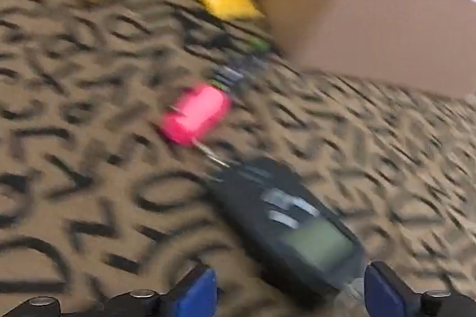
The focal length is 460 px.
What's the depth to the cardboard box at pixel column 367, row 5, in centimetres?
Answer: approximately 34 cm
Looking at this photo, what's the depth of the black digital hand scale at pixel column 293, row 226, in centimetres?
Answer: approximately 23 cm
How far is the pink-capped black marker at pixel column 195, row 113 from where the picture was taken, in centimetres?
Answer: approximately 26 cm
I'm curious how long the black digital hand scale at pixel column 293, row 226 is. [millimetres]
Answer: approximately 84 mm
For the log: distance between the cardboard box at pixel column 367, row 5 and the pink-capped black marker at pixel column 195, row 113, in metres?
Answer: approximately 0.17 m
